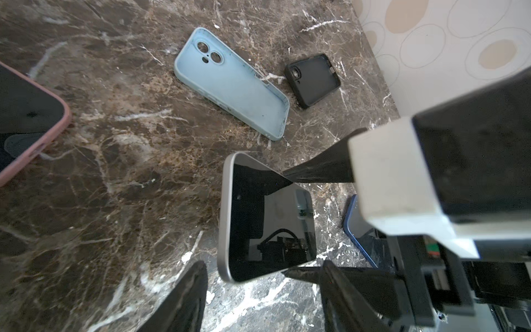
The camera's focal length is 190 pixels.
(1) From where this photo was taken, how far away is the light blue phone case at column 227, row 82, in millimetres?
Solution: It's roughly 235 millimetres from the lens.
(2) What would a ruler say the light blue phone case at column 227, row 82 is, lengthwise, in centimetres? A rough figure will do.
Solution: Roughly 15 centimetres at its longest.
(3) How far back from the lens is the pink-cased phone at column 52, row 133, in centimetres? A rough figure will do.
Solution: The camera is 13 centimetres from the pink-cased phone at column 52, row 133.
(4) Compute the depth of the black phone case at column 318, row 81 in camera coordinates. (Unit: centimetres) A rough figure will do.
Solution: Close to 35 centimetres.
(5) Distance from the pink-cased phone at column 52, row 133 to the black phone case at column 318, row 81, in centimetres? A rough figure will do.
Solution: ~36 centimetres
